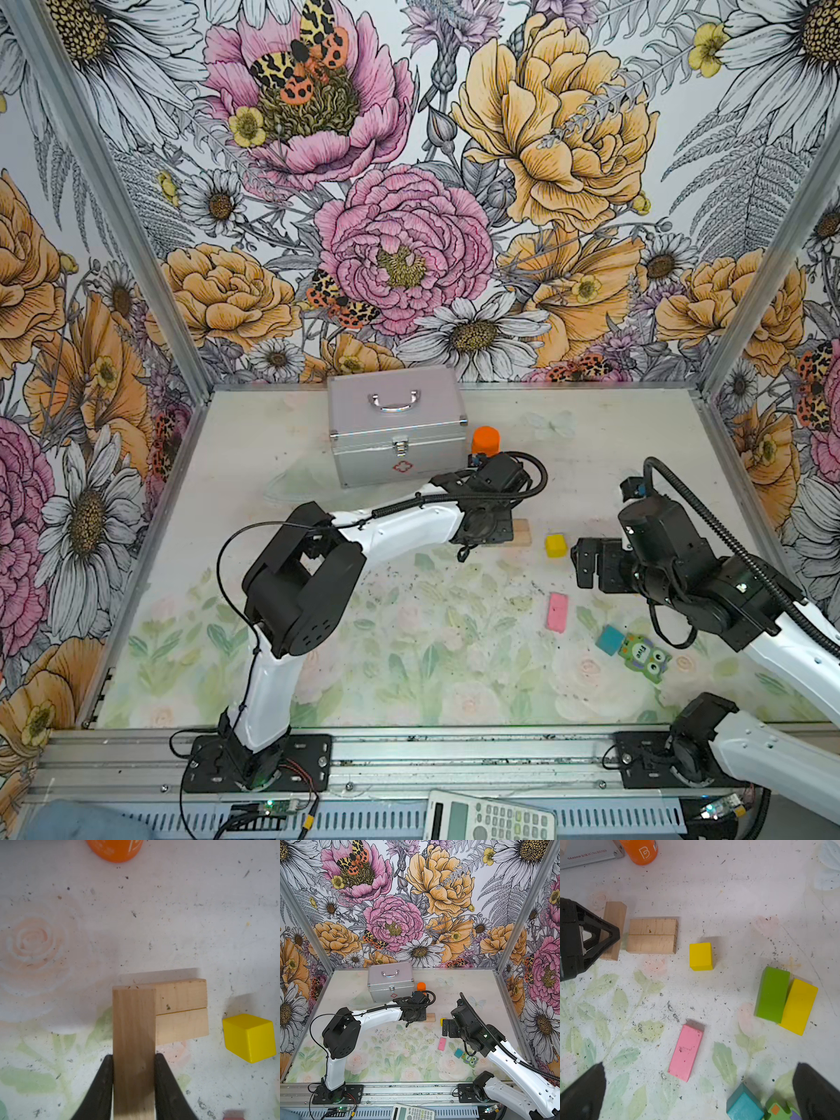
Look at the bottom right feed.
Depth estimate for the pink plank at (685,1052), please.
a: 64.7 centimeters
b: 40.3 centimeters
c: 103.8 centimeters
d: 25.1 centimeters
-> d
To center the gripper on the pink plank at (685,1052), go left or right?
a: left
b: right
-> a
